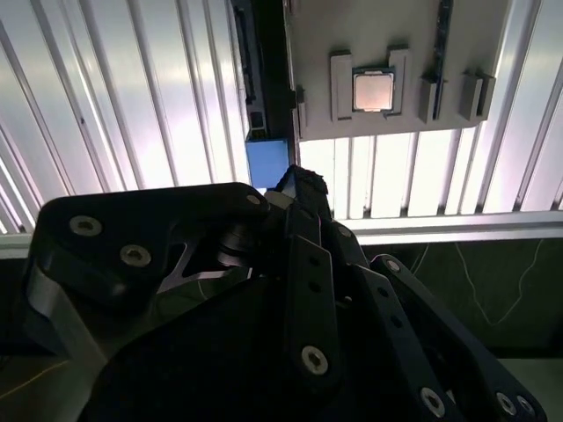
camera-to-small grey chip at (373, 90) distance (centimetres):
29.5
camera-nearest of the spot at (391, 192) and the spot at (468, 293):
spot at (391, 192)
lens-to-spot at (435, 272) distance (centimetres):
147.0
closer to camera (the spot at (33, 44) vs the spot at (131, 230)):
spot at (131, 230)
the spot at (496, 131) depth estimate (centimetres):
32.8
